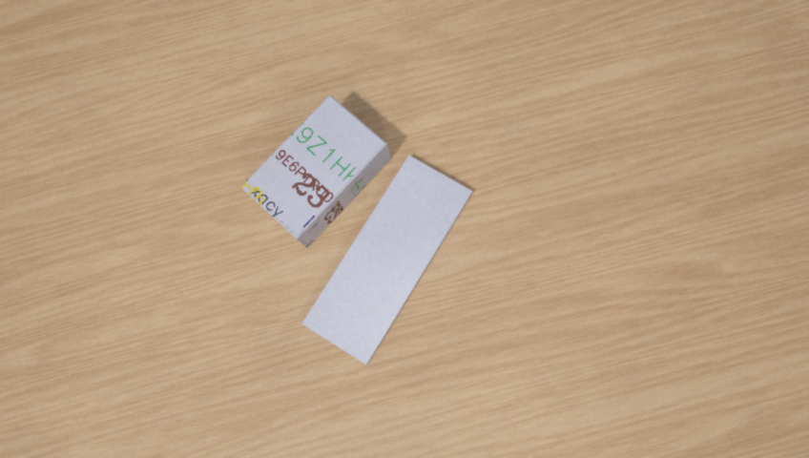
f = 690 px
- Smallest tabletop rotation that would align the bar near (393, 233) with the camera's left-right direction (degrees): 58
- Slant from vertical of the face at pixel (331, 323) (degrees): 90
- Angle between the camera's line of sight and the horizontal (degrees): 77
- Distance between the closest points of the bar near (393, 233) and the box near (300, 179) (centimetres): 0.7
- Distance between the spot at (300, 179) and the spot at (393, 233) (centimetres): 4.8
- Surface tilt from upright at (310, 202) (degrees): 90
